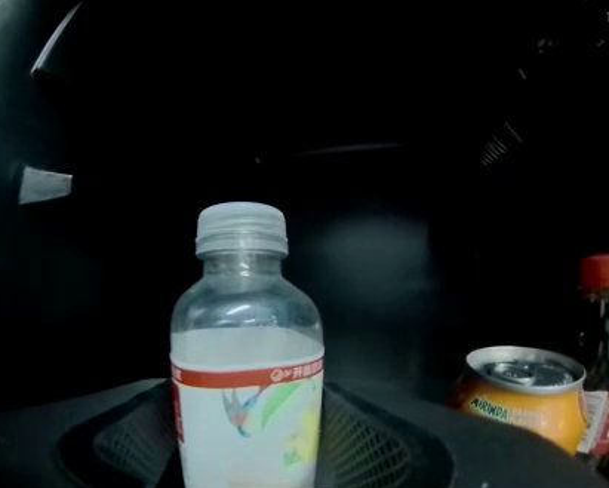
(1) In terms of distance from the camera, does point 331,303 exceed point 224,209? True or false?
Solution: True.
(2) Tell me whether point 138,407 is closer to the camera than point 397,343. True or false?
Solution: True.
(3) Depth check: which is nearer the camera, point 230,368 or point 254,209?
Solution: Point 230,368.
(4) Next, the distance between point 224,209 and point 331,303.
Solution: About 0.223 m.
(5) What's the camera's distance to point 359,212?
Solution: About 0.289 m.
